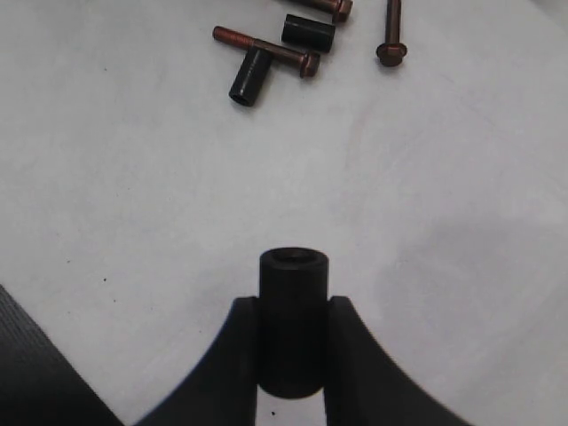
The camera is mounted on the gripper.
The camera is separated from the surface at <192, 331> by 26.9 centimetres.
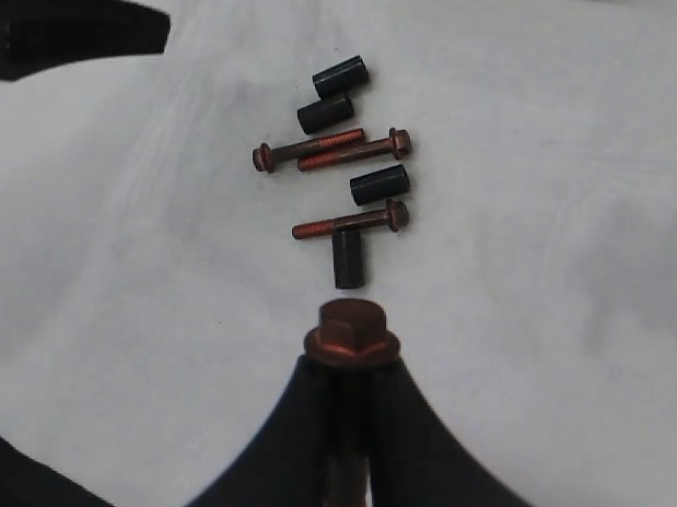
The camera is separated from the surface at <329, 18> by 34.8 centimetres.
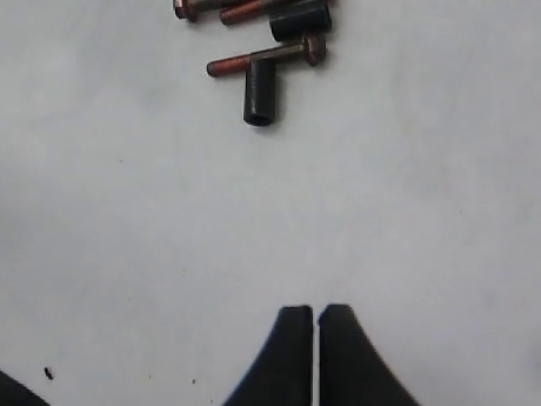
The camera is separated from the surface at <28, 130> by 38.5 centimetres.
